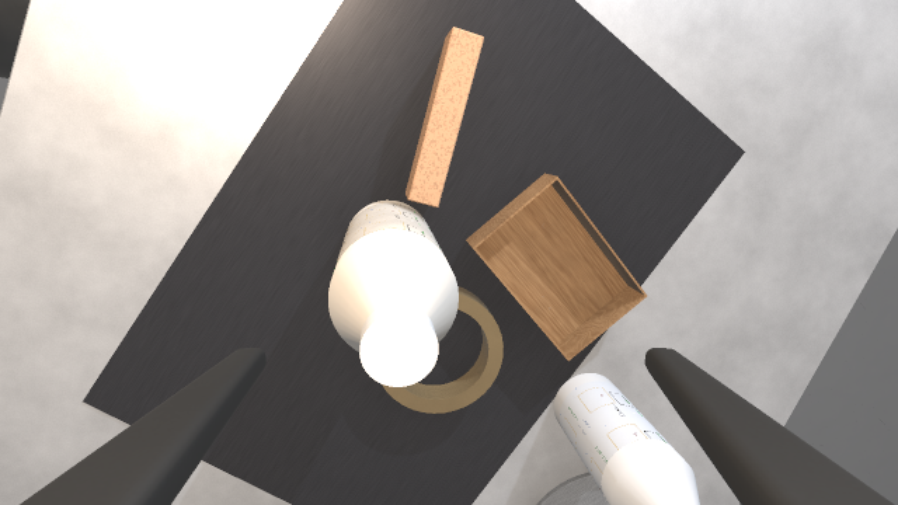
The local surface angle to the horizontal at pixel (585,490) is 0°.
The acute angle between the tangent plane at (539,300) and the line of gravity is 90°.
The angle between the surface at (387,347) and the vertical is 90°.
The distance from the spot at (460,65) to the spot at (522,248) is 14.8 centimeters.
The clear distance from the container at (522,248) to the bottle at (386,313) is 2.7 centimeters.
